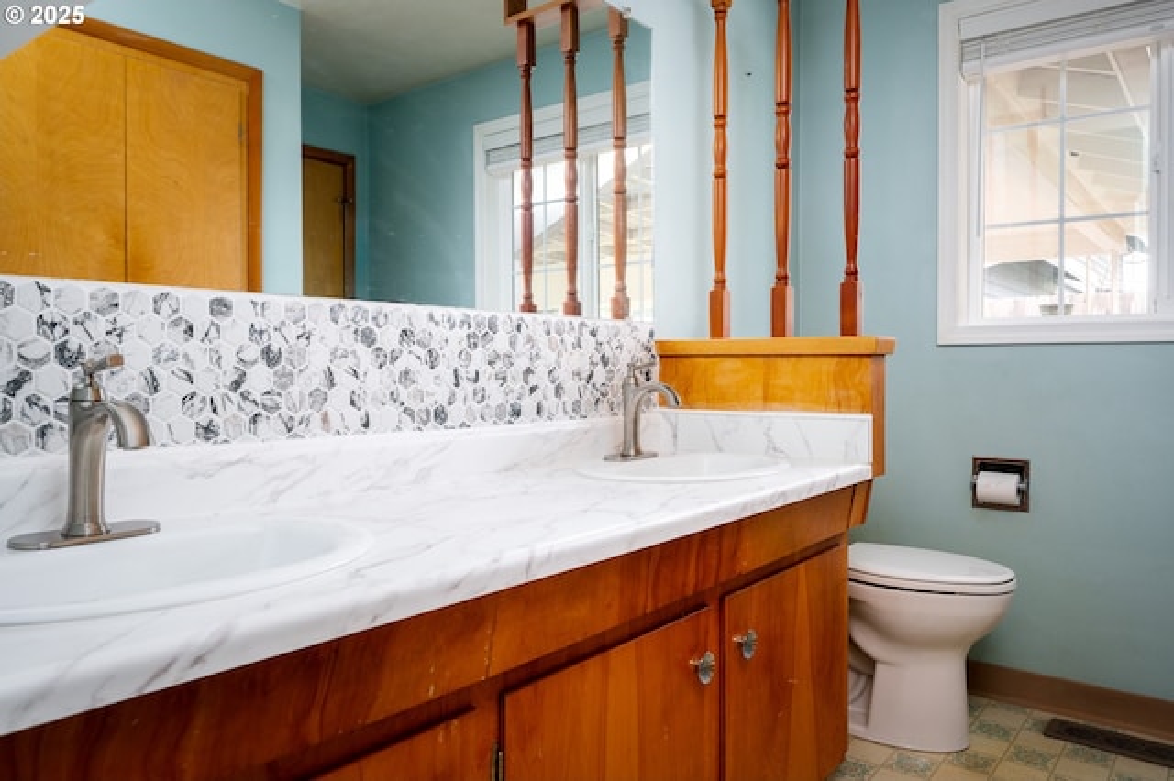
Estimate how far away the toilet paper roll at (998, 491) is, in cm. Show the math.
Edge pixels: (974, 486), (1022, 486)
Real size ~ 14.9 cm
Apparent size = 1022 - 974 = 48 px
Focal length ~ 790 px
Distance = focal length * real size / apparent size = 790 * 14.9 / 48 = 245.2 cm
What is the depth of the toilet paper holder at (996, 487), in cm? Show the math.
Edge pixels: (970, 484), (1030, 484)
Real size ~ 18.9 cm
Apparent size = 1030 - 970 = 60 px
Distance = focal length * real size / apparent size = 790 * 18.9 / 60 = 248.8 cm
